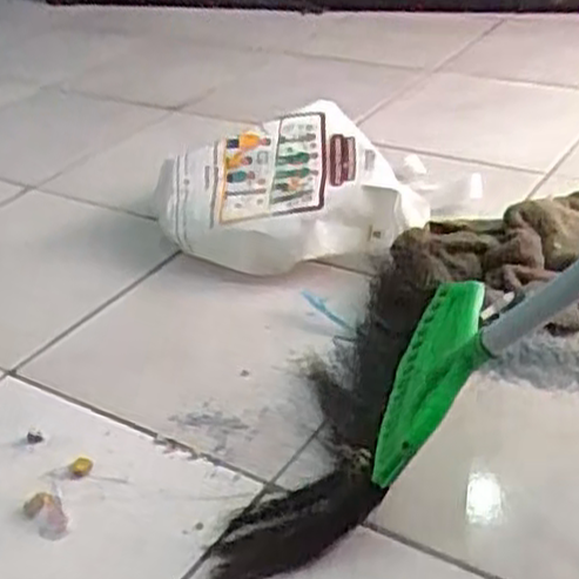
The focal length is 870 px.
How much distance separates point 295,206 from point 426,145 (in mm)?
438

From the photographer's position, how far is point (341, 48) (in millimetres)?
1472

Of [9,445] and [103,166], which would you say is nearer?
[9,445]

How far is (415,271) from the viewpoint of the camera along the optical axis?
880 millimetres

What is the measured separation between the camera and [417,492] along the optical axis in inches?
24.83

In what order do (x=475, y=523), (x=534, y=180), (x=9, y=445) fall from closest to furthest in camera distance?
(x=475, y=523) < (x=9, y=445) < (x=534, y=180)

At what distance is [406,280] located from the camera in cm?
86.8

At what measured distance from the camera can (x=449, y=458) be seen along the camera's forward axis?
0.655 metres

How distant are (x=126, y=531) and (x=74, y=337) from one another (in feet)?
0.863

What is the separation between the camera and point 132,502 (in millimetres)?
660

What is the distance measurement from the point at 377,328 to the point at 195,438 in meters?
0.211

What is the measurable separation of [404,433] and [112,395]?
303 millimetres

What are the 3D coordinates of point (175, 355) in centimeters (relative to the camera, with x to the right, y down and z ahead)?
(-10.7, 6.2, 81.0)

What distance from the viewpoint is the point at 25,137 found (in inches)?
53.91

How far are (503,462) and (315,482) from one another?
5.73 inches

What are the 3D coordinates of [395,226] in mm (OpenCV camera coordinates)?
(111, -66, 914)

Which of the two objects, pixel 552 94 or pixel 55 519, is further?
pixel 552 94

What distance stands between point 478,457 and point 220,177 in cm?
45.4

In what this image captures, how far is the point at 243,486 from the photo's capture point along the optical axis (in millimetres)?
668

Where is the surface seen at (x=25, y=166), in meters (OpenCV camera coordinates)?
(-0.395, -0.184, 1.302)

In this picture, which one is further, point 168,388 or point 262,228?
point 262,228

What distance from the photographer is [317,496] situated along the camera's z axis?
626 millimetres

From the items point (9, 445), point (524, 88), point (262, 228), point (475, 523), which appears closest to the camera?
point (475, 523)
